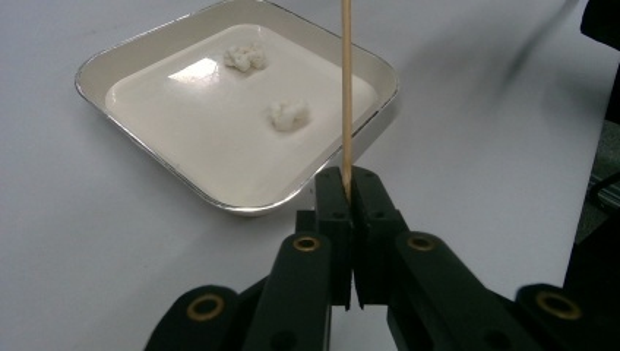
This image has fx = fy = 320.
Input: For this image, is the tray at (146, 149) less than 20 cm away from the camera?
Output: yes
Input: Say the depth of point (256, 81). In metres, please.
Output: I'd estimate 0.213 m.
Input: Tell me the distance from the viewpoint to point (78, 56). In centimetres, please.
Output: Around 21.2 cm.
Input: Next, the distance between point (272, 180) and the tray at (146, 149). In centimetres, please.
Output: My estimate is 6.2 cm.
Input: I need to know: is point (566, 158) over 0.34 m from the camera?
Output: no
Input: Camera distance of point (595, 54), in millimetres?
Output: Estimated at 286 mm.
